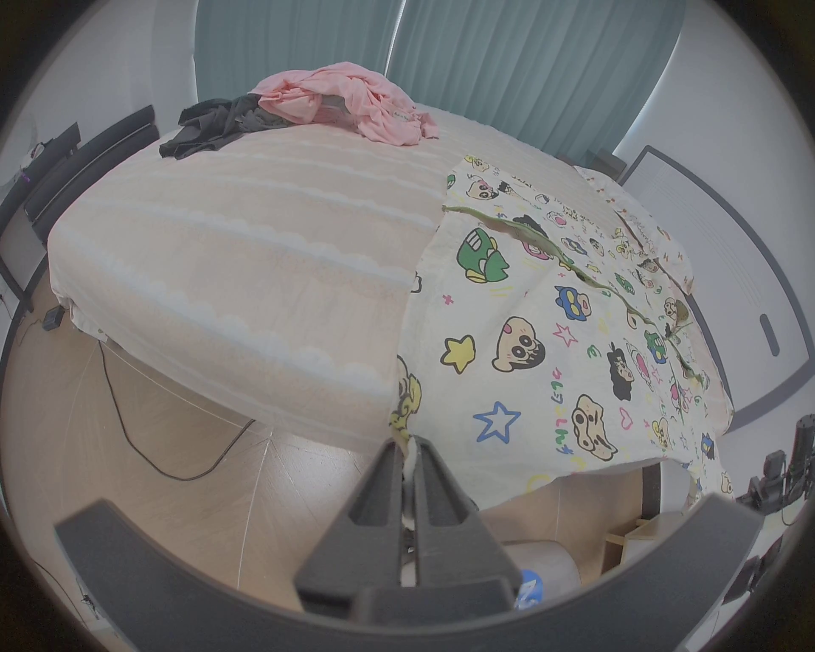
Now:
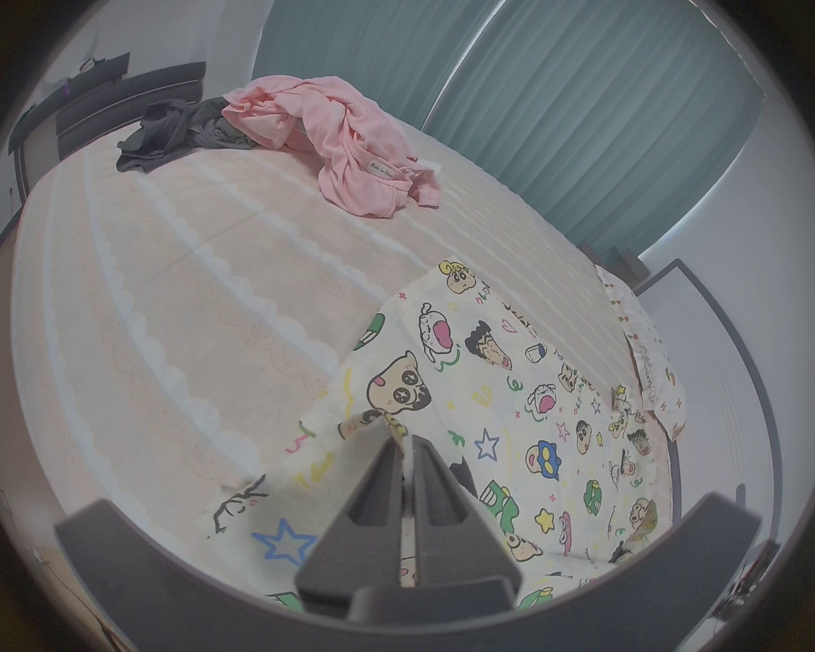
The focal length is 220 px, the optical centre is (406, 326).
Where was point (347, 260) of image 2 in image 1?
[412, 162]
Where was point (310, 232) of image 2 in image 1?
[381, 153]
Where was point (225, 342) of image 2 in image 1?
[379, 189]
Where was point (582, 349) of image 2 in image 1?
[577, 208]
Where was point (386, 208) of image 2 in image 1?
[414, 138]
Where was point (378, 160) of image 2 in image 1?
[398, 109]
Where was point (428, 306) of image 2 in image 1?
[469, 176]
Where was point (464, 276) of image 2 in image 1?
[480, 163]
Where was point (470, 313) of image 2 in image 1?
[493, 179]
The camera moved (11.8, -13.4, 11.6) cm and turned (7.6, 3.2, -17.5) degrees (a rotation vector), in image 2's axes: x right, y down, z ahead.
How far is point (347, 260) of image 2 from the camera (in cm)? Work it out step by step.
Same point in image 1: (412, 162)
Lens distortion: too large to triangulate
Depth by eye ~ 20.3 cm
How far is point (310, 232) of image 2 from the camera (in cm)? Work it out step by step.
Same point in image 1: (381, 153)
Lens distortion: too large to triangulate
Depth by eye ~ 20.2 cm
